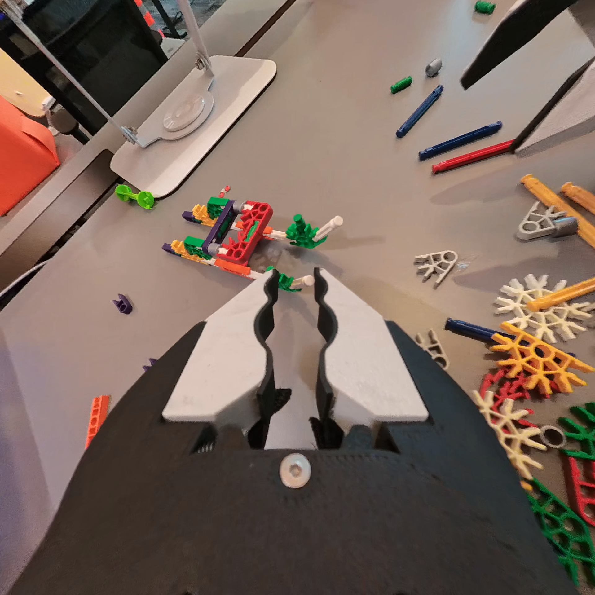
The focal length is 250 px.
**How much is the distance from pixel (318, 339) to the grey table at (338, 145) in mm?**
180

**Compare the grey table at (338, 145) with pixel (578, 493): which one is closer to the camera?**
pixel (578, 493)

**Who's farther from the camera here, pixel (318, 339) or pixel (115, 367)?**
pixel (115, 367)

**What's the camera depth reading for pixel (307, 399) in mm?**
159

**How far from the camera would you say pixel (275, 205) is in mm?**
227

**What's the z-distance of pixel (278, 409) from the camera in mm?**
161

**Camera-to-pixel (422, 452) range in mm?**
56

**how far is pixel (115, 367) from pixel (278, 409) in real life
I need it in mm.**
159

